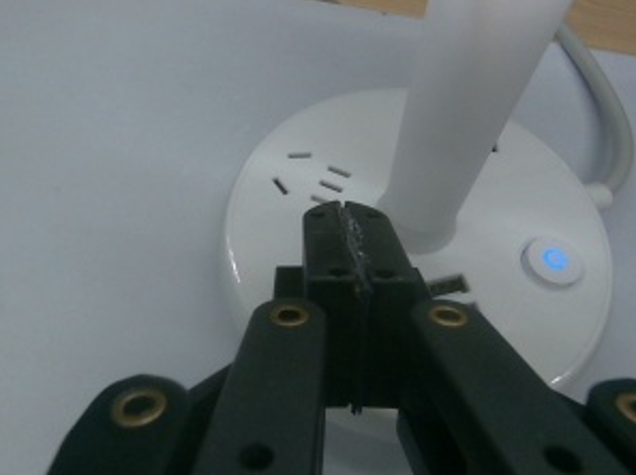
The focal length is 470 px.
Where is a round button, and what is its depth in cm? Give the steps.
Position in the image: (551, 264)
Edges: (523, 262), (581, 262)
Size in the image = 581 - 523 = 58 px
Real size ~ 1.7 cm
Depth = focal length * real size / size in the image = 470 * 1.7 / 58 = 13.8 cm
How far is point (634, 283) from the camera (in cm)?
16.9
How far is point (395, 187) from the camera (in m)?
0.114
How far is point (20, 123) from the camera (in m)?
0.205
